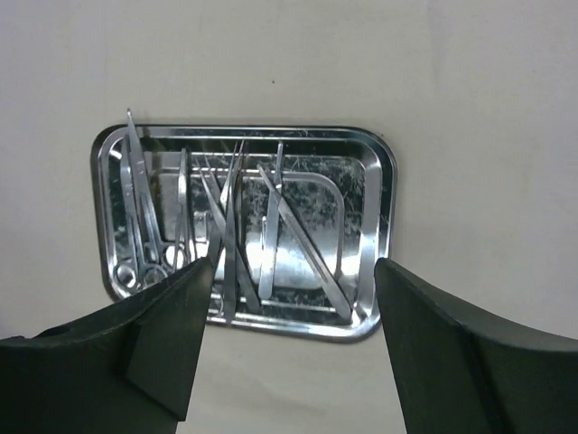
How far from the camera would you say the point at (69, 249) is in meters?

0.327

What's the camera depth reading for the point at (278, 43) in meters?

0.248

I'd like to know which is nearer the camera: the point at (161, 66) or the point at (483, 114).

point at (483, 114)

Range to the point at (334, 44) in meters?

0.240

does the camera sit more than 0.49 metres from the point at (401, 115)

no

